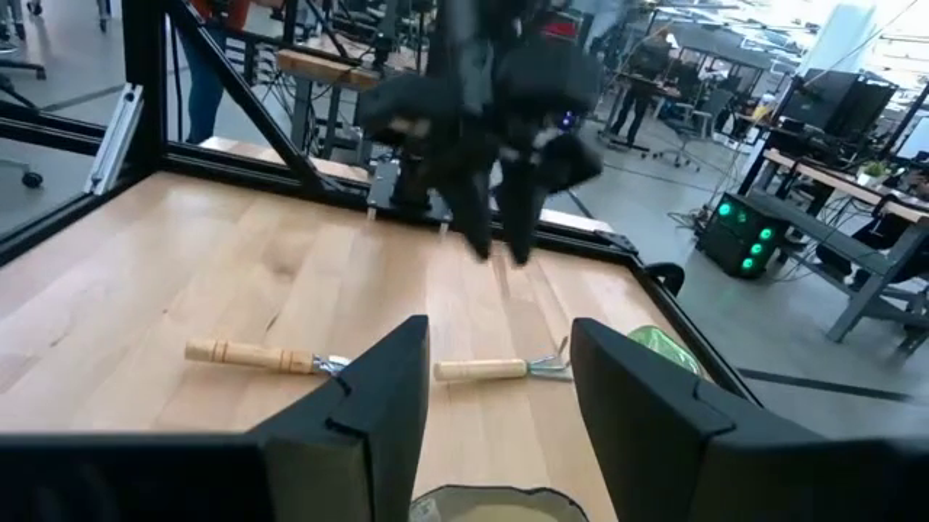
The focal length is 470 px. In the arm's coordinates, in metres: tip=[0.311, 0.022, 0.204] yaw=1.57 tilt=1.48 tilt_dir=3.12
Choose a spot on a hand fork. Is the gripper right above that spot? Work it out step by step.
Hand fork: pixel (486, 371)
Going straight down, the gripper lands: below the image
Offset right in the image ≈ 0.059 m
Offset up in the image ≈ 0.248 m
Image right, in the arm's axes = (cos(yaw), sin(yaw)) = (cos(1.57), sin(1.57)) = (0.001, 1.000)
Image up, in the arm's axes = (-sin(yaw), cos(yaw)) = (-1.000, 0.001)
Move = offset right × image right + offset up × image up = 0.059 × (0.001, 1.000) + 0.248 × (-1.000, 0.001) = (-0.248, 0.059) m
New position = tip + move = (0.311, 0.022) + (-0.248, 0.059) = (0.063, 0.081) m
Length of the move = √((-0.248)² + 0.059²) = 0.255 m
Lined up (within 0.02 m)? 0.255 ≥ 0.02, so no
